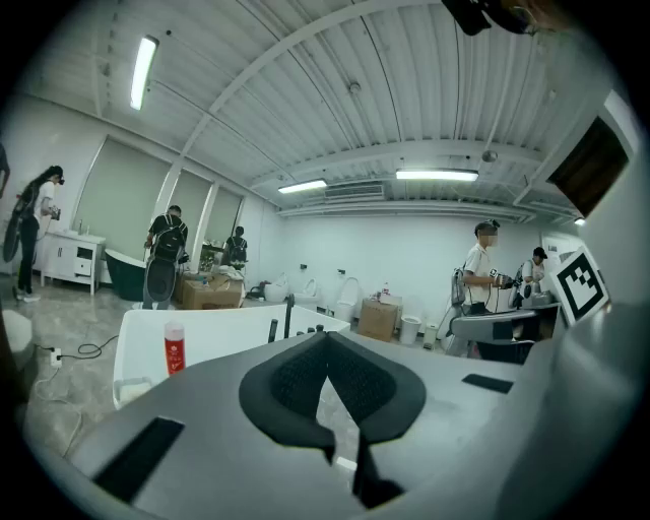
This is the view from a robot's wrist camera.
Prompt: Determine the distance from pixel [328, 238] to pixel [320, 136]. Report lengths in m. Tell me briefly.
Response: Roughly 3.36 m in a straight line.

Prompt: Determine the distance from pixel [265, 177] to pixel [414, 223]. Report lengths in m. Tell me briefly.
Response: Roughly 4.76 m in a straight line.

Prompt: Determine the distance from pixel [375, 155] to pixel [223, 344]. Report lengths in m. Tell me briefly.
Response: Roughly 3.65 m in a straight line.

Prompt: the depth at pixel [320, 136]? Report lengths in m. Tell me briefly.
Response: Approximately 2.73 m.

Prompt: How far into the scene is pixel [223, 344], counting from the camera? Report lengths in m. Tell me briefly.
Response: About 1.03 m from the camera.

